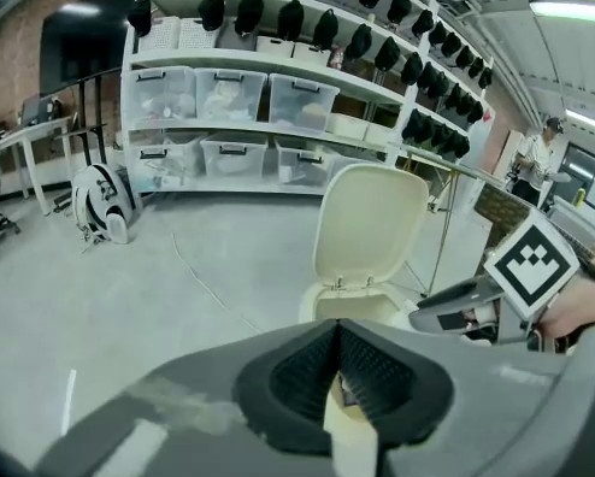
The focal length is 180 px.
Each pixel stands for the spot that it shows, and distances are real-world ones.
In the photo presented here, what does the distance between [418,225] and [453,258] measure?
4.280ft

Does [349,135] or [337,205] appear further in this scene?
[349,135]

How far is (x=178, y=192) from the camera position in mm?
1453

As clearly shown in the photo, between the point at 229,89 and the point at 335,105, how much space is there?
43.89 inches

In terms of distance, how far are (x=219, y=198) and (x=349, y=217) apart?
1409 mm

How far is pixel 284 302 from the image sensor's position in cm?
76.3

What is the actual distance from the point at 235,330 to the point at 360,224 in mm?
617

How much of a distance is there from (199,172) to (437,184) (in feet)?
8.023

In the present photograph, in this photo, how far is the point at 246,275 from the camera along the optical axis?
0.862 metres

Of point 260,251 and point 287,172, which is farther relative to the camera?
point 287,172

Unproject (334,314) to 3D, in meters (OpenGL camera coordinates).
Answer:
(0.073, -0.162, -0.363)

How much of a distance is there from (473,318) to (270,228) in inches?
44.79

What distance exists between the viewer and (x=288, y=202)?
151.7cm

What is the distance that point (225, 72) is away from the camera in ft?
2.572

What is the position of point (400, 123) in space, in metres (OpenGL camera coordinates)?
(0.790, 0.928, -1.136)

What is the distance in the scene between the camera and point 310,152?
3.701 ft

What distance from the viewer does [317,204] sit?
1568 millimetres

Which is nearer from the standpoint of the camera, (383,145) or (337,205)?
(337,205)

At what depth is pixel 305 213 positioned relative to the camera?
1.407 meters

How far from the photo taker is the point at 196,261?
2.909 feet

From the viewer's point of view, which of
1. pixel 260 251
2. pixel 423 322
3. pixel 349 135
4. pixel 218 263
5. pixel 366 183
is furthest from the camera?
pixel 349 135

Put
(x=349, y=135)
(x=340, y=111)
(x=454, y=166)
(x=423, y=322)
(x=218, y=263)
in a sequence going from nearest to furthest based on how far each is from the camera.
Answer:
(x=423, y=322) < (x=454, y=166) < (x=218, y=263) < (x=349, y=135) < (x=340, y=111)

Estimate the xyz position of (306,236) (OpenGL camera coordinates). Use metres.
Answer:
(0.057, 0.011, -1.166)
